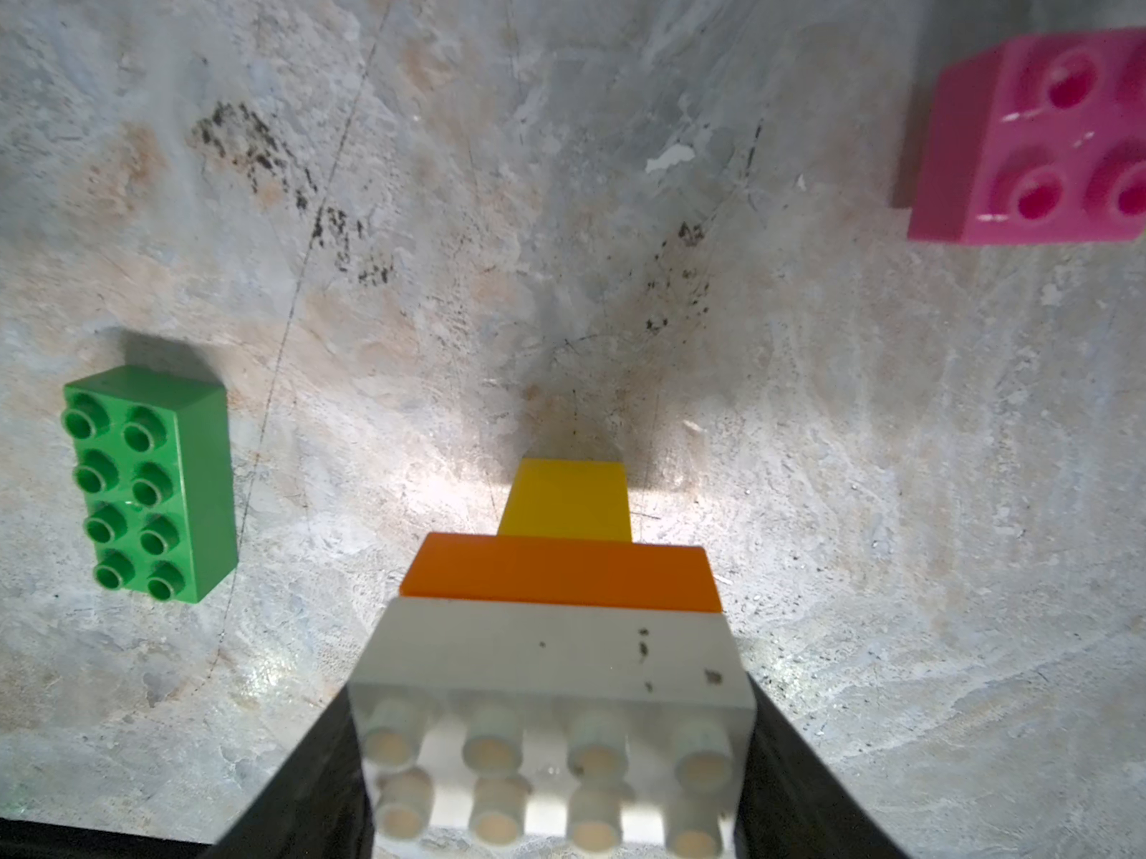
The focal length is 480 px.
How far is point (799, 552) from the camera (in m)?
0.153
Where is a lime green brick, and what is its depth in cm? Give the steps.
Pixel: (145, 421)
Edges: (141, 368), (159, 599)
Size in pixels = √((159 - 141)² + (599 - 368)²) = 232 px
Actual size ≈ 6.7 cm
Distance from the camera = focal length · actual size / size in pixels = 480 · 6.7 / 232 = 13.9 cm
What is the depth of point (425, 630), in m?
0.085
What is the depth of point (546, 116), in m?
0.116
